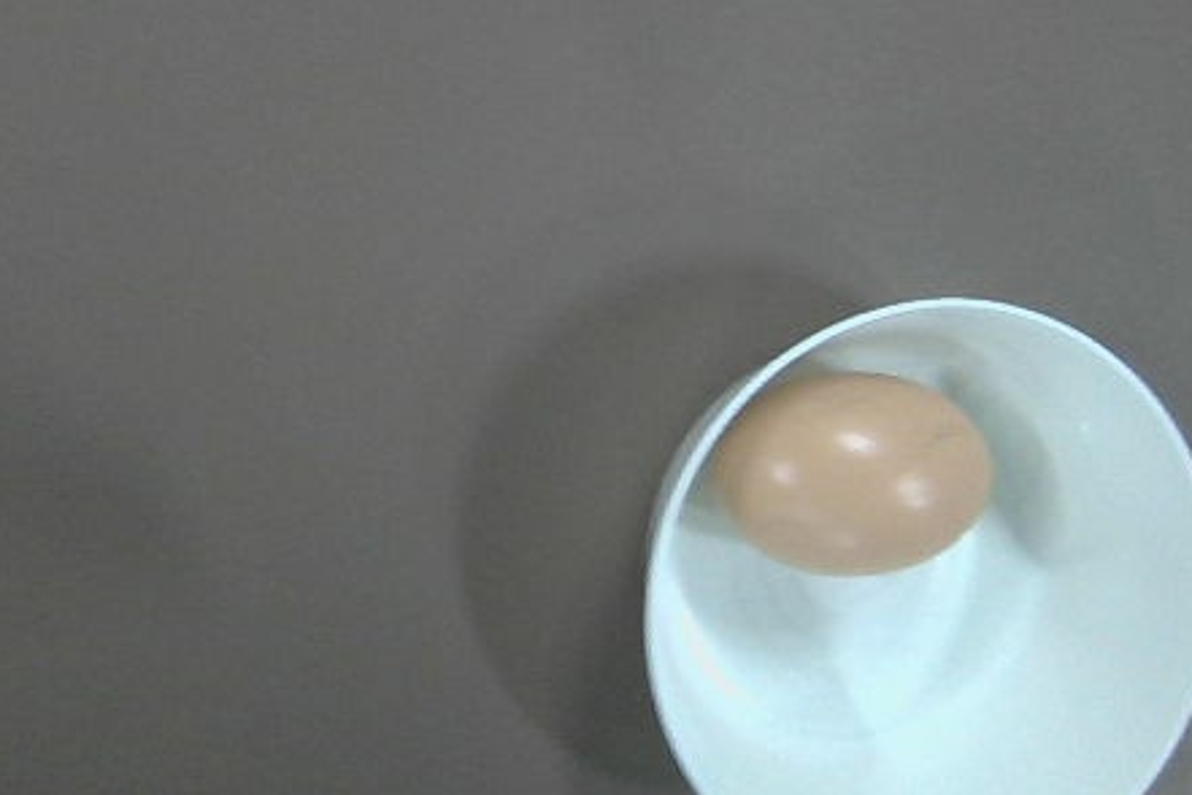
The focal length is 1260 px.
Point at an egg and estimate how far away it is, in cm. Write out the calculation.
Pixel: (841, 471)
Endpoints: (709, 474), (990, 474)
Size in the image = 990 - 709 = 281 px
True size ≈ 6.2 cm
Distance from the camera = focal length × true size / size in the image = 1260 × 6.2 / 281 = 27.8 cm
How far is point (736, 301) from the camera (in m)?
0.295
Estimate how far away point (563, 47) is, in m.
0.289
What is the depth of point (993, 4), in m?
0.305
